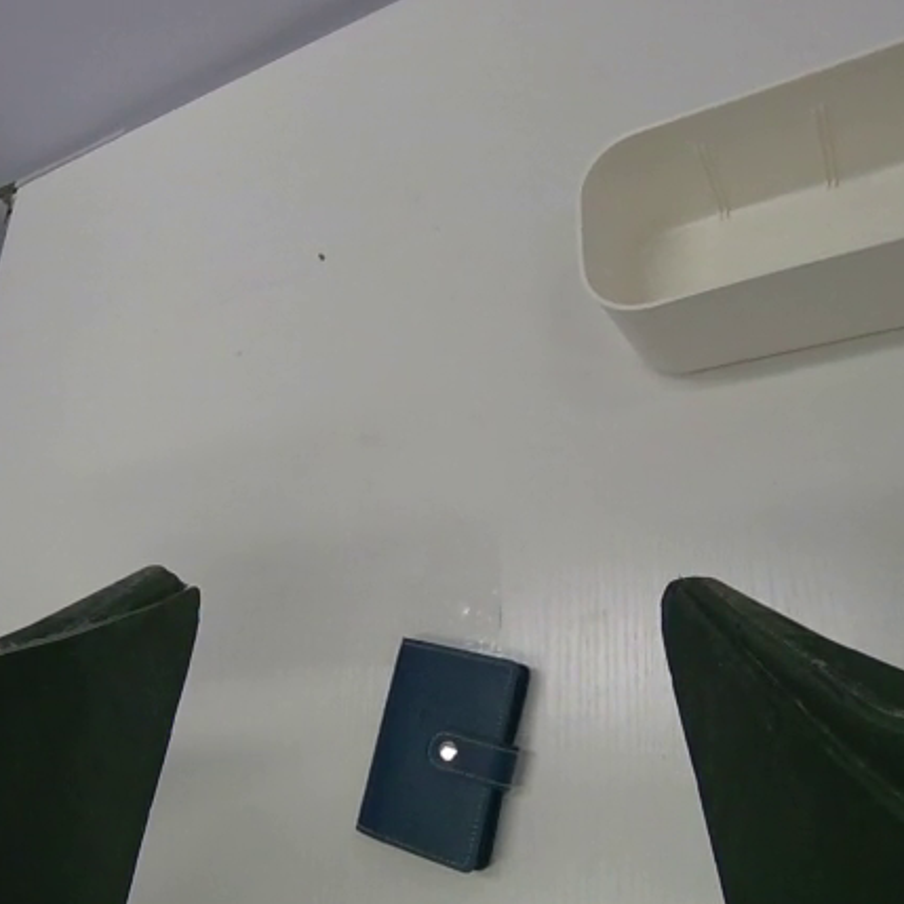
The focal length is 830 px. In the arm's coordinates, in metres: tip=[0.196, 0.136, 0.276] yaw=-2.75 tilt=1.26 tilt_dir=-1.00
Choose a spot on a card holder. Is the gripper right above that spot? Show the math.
Card holder: at (441, 770)
Where the gripper would land: (726, 711)
Offset right in the image ≈ -0.136 m
Offset up in the image ≈ -0.024 m
Image right, in the arm's axes = (cos(yaw), sin(yaw)) = (cos(-2.75), sin(-2.75)) = (-0.924, -0.382)
Image up, in the arm's axes = (-sin(yaw), cos(yaw)) = (0.382, -0.924)
Move = offset right × image right + offset up × image up = -0.136 × (-0.924, -0.382) + (-0.024) × (0.382, -0.924) = (0.116, 0.074) m
New position = tip + move = (0.196, 0.136) + (0.116, 0.074) = (0.312, 0.210) m
Length of the move = √(0.116² + 0.074²) = 0.138 m
Lined up (within 0.02 m)? 0.138 ≥ 0.02, so no
